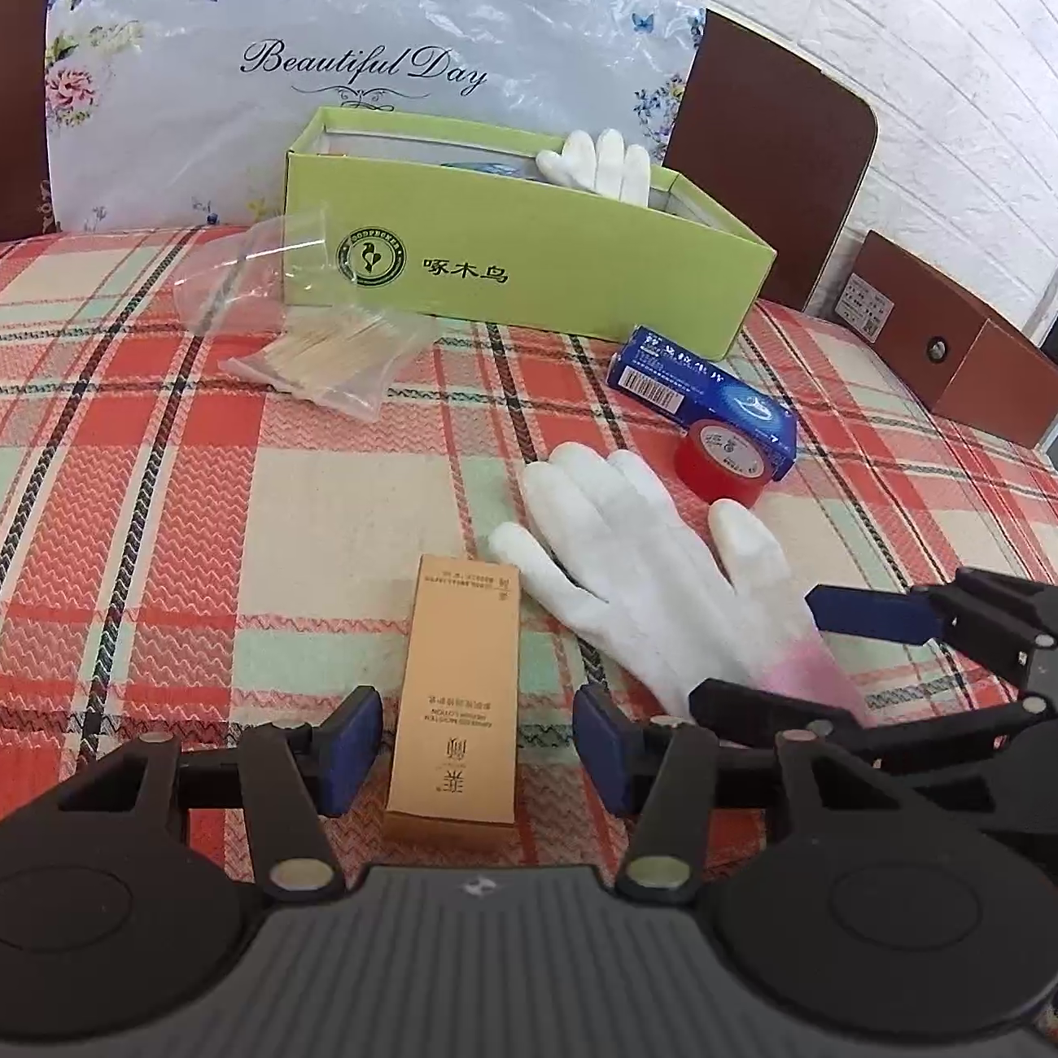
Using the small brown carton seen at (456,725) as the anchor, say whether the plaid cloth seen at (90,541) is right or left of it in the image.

left

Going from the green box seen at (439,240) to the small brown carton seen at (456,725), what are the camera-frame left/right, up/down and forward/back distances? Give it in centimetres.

right by 1.5 cm, down by 20.3 cm and back by 13.6 cm

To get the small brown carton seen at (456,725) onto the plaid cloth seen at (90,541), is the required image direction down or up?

up

